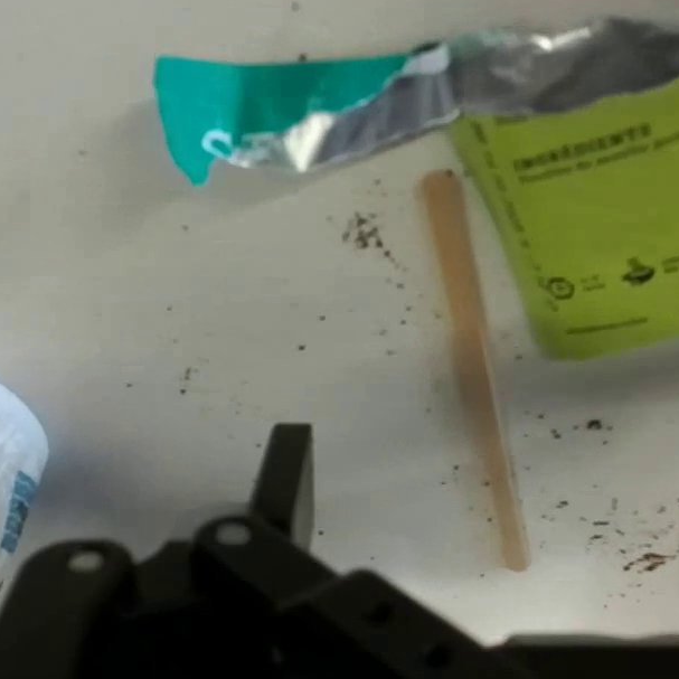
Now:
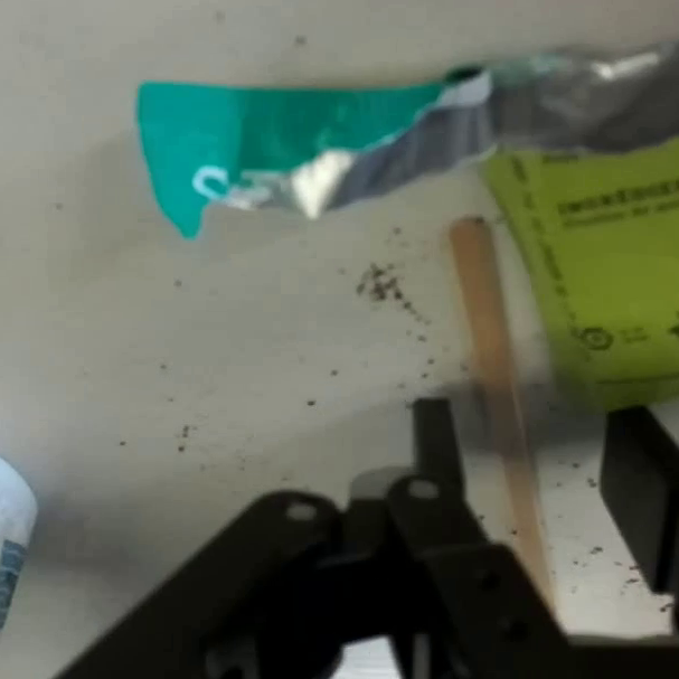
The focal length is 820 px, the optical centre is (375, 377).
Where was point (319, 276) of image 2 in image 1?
[308, 224]
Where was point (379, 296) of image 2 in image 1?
[362, 245]
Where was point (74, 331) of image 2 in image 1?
[91, 273]
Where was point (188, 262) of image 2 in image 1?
[194, 208]
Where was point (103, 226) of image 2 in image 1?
[120, 172]
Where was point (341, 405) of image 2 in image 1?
[327, 350]
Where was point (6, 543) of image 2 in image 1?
[19, 473]
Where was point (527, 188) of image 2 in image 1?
[487, 148]
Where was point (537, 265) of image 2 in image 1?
[498, 216]
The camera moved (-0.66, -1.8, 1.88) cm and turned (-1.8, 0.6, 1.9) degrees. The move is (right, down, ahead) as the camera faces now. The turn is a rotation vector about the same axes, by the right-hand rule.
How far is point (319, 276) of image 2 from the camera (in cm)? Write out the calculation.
In image 1: (308, 224)
Lens distortion: small
Without the rotation = (308, 224) rotated by (1.8, -0.6, -1.9) degrees = (293, 199)
Parallax in y = 199 - 276 = -77 px
Pixels from centre = 199 - 377 = -178 px
Depth = (focal length × move down - pixels from centre × move ahead) / parallax = (820 × (-1.8) - (-178) × 1.88) / (-77) = (-1476 - (-334.64)) / (-77) = -1141.36 / (-77) = 14.8 cm
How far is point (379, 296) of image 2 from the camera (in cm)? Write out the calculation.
In image 1: (362, 245)
Lens distortion: small
Without the rotation = (362, 245) rotated by (1.8, -0.6, -1.9) degrees = (348, 219)
Parallax in y = 219 - 296 = -77 px
Pixels from centre = 219 - 377 = -158 px
Depth = (focal length × move down - pixels from centre × move ahead) / parallax = (820 × (-1.8) - (-158) × 1.88) / (-77) = (-1476 - (-297.04)) / (-77) = -1178.96 / (-77) = 15.3 cm
